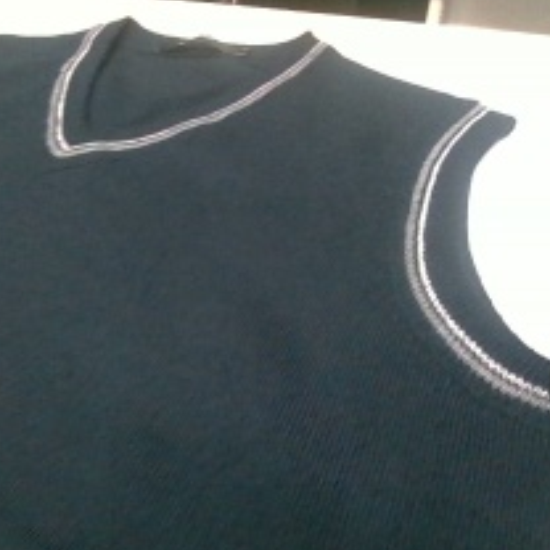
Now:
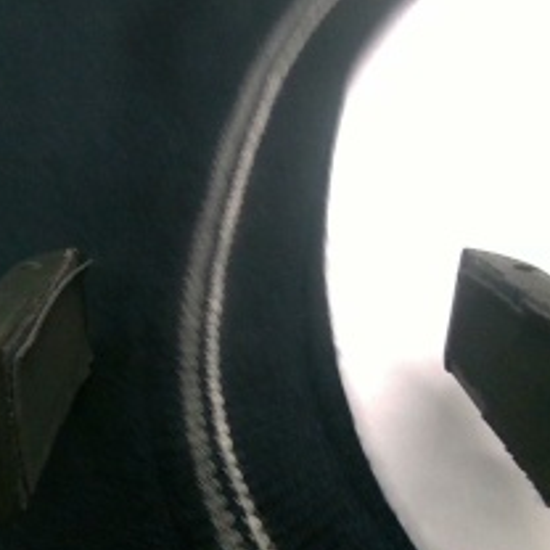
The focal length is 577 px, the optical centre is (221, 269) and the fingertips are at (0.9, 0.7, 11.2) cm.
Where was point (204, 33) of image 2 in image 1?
[391, 147]
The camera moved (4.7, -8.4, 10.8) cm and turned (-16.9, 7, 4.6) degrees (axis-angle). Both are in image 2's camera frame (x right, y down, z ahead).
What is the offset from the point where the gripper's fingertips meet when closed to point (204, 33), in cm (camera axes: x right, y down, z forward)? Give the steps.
In image 1: (391, 147)
Lens distortion: small
Without the rotation = (391, 147) rotated by (16.9, -7, -4.6) degrees = (313, -54)
Shift in x = 313 - 204 = 109 px
Pixels from centre = 313 - 221 = 92 px
Depth = (focal length * move right - pixels from centre * move ahead) / shift = (577 * 4.7 - 92 * 10.8) / 109 = (2711.9 - 993.6) / 109 = 1718.3 / 109 = 15.8 cm
Right of the camera = (x - centre x) * depth / focal length = (204 - 221) * 15.8 / 577 = -0.5 cm
Down from the camera = (y - centre y) * depth / focal length = (33 - 269) * 15.8 / 577 = -6.5 cm
From the fingertips = (right, down, depth) - fingertips = (-0.5, -6.5, 15.8) - (0.9, 0.7, 11.2) = (-1.4, -7.2, 4.6) cm
Between the fingers? no
